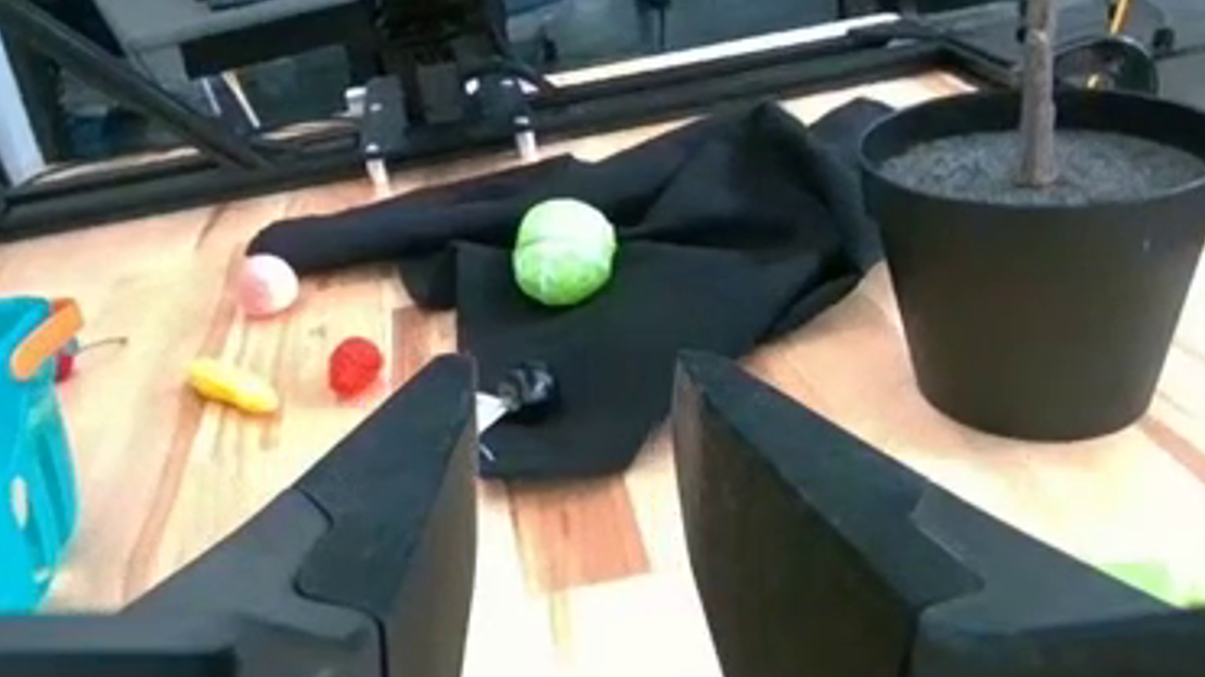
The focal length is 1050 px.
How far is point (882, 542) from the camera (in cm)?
6.6
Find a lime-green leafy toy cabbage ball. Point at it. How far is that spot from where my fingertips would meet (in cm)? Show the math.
Where the fingertips would meet: pixel (590, 395), depth ≈ 10.9 cm
Lime-green leafy toy cabbage ball: pixel (568, 231), depth ≈ 50.7 cm
Forward = object depth - fingertip depth = 50.7 - 10.9 = 39.8 cm
Right of the fingertips ≈ 2.8 cm
Down from the fingertips ≈ -1.1 cm
Distance = sqrt(forward^2 + right^2 + down^2) = sqrt(39.8^2 + 2.8^2 + (-1.1)^2) = 39.9 cm
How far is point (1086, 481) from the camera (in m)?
0.35
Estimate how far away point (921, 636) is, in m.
0.06
